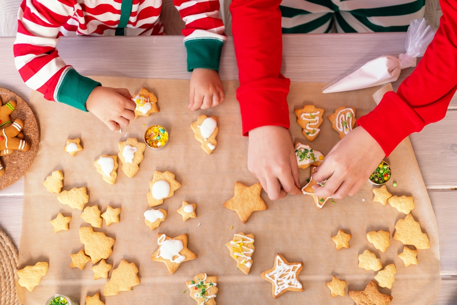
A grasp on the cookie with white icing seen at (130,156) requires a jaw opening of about 42 mm.
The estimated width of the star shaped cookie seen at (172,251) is 63 mm.
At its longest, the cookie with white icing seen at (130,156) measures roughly 65 mm.
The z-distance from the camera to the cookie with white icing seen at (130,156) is 596 mm.
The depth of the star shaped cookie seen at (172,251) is 564 mm.
